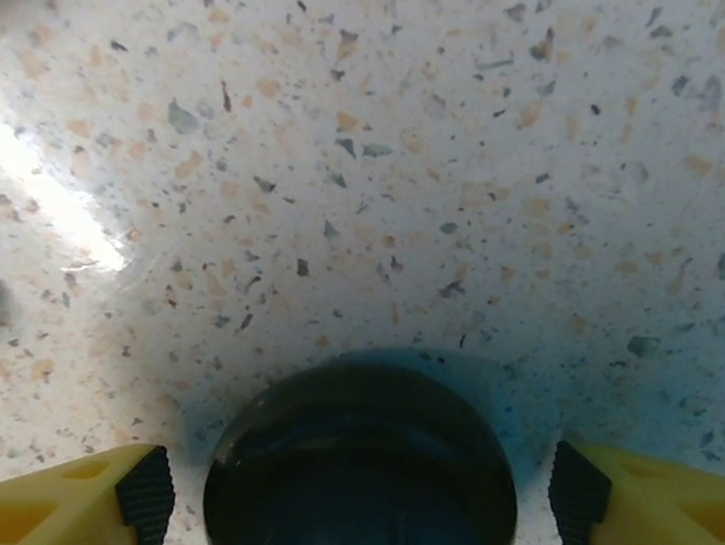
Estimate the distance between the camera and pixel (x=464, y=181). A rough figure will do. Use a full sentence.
The estimated depth of pixel (x=464, y=181) from the camera is 8 cm.

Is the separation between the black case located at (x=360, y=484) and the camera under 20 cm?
Yes

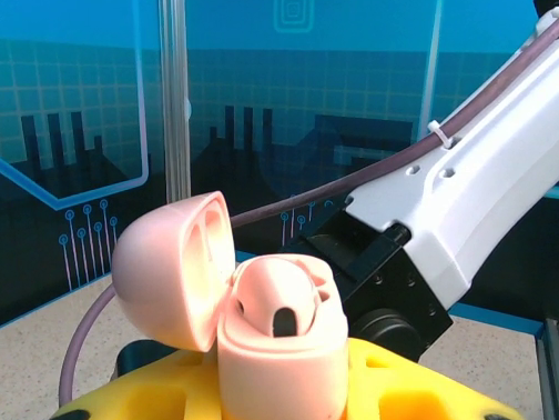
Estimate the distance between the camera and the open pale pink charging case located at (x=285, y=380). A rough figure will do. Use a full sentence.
The estimated depth of the open pale pink charging case located at (x=285, y=380) from the camera is 6 cm.

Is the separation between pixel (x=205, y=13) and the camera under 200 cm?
Yes

